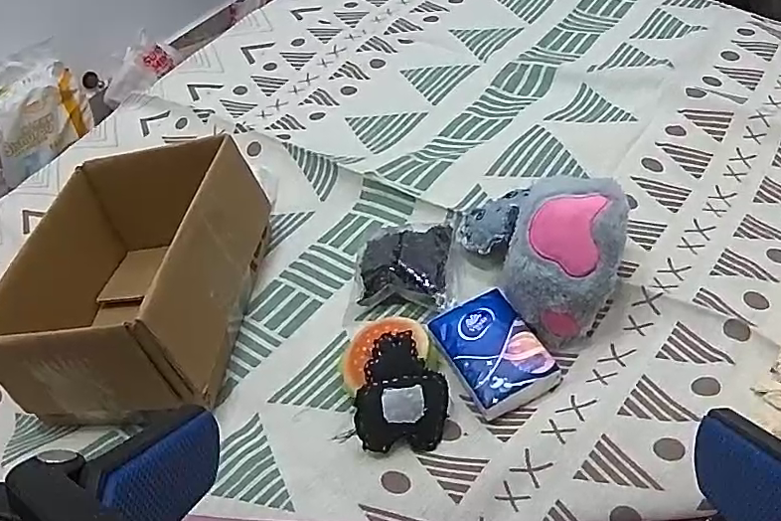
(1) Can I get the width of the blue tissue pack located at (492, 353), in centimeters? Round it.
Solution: 5
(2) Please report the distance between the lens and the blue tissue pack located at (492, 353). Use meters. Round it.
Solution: 0.43
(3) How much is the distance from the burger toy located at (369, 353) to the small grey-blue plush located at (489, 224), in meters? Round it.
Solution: 0.12
